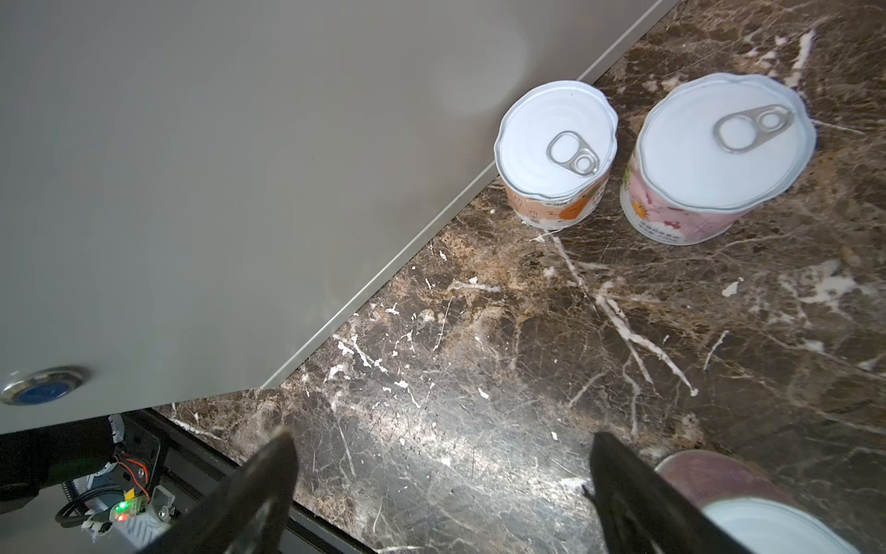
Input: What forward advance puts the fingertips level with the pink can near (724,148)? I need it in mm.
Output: 111 mm.
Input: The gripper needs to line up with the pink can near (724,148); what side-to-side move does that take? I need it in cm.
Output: Right by 15.1 cm.
